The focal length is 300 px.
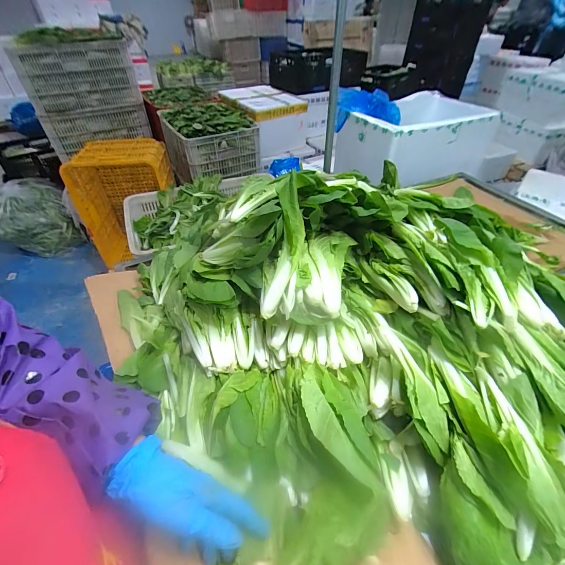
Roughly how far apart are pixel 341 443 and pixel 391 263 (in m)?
0.257

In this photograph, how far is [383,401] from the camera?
38.5 centimetres

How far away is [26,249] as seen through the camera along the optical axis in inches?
67.62

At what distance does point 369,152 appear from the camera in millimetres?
1097

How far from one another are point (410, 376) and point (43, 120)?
2.007 m

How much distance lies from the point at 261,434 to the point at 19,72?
1.878 meters

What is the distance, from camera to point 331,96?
0.665m

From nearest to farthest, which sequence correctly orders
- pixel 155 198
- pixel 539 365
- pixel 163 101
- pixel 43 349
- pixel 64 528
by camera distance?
pixel 64 528 → pixel 43 349 → pixel 539 365 → pixel 155 198 → pixel 163 101

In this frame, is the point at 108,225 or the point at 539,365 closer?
the point at 539,365

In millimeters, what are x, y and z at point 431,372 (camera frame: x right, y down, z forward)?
(190, 115, 383)

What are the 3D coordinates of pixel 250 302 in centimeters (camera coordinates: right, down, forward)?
(-4.8, 3.1, 45.4)

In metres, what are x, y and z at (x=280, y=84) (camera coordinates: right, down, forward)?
(-0.011, -1.193, 1.818)

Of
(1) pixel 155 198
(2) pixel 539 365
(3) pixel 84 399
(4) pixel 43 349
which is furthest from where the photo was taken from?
(1) pixel 155 198

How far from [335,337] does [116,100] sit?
1.740m

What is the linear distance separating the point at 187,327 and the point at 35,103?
5.551ft

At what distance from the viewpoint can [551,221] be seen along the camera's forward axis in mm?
811

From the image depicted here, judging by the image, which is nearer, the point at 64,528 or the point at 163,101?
the point at 64,528

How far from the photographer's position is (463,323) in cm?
38.9

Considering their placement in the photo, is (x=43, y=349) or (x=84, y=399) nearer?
(x=84, y=399)

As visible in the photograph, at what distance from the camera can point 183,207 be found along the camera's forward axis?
107.8cm

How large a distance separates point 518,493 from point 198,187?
1.150 metres

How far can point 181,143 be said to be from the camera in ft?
4.462

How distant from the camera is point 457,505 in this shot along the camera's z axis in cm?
31.7
